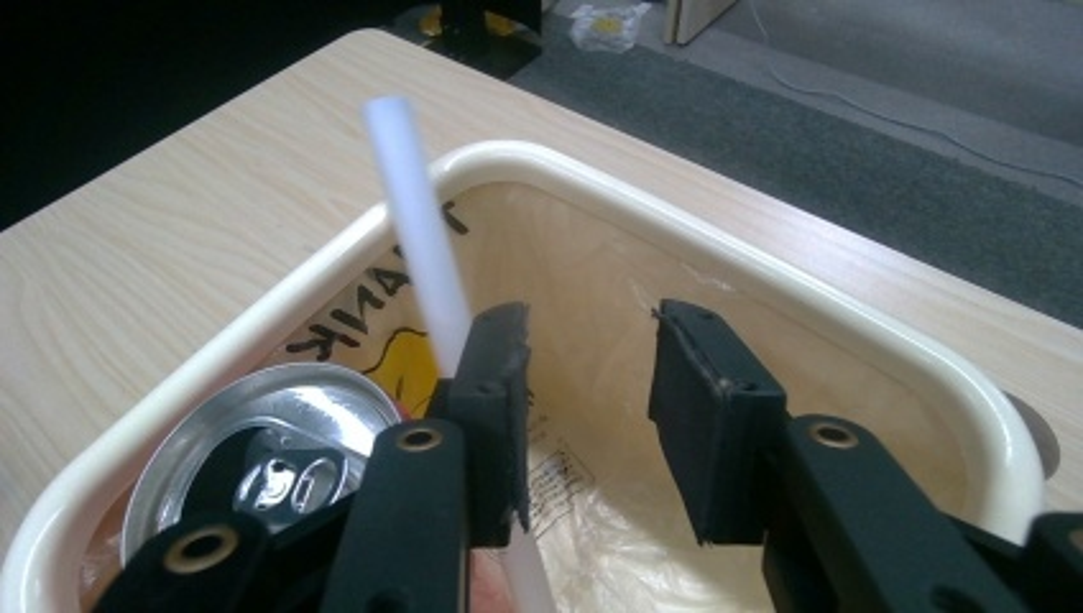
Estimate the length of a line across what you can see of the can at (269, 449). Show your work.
Physical span ≈ 5.2 cm
Opposite edges: (127, 521), (382, 393)
Apparent span = √((382 - 127)² + (521 - 393)²) = 285 px
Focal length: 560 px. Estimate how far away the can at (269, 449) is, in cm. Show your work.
Depth = focal length · physical span / apparent span = 560 · 5.2 / 285 = 10.2 cm
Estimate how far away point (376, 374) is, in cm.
17.2
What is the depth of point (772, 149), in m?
1.304
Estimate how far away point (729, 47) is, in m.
1.550
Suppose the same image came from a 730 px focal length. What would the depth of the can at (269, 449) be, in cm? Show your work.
Depth = focal length · physical span / apparent span = 730 · 5.2 / 285 = 13.3 cm
